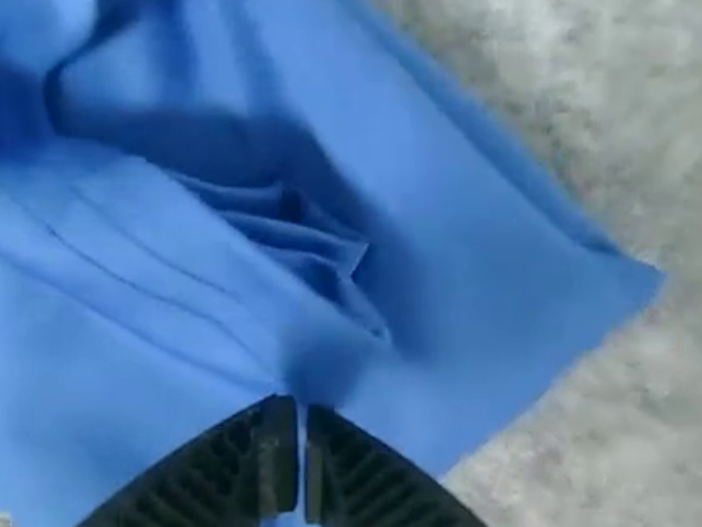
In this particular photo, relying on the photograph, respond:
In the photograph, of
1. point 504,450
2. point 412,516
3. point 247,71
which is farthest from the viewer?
point 504,450

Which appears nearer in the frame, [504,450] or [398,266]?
[398,266]

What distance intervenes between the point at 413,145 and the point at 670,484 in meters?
0.12

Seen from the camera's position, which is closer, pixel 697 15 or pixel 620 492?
pixel 697 15

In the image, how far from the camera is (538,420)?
185 millimetres

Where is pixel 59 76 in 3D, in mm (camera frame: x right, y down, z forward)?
(-53, -34, 139)

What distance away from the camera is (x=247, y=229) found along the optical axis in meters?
0.14

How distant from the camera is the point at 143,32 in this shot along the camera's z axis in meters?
0.14

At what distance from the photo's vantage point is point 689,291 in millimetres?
170

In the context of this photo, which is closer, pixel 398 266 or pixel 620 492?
pixel 398 266

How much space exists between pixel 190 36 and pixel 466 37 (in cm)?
5.2

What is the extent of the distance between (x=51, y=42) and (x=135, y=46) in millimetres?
14

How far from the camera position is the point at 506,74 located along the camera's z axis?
0.15 metres

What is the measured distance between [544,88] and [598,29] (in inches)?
0.54

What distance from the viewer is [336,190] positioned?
0.14 metres

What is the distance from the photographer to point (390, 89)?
0.14 m

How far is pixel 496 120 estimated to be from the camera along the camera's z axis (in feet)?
0.50

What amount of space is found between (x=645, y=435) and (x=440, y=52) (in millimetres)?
106

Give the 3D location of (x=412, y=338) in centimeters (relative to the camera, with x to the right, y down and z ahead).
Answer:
(1.2, 1.5, 15.3)

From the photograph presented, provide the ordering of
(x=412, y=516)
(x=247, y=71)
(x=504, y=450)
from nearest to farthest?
(x=412, y=516)
(x=247, y=71)
(x=504, y=450)

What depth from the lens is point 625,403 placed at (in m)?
0.18

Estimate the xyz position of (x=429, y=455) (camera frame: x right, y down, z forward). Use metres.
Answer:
(0.017, 0.041, 0.163)
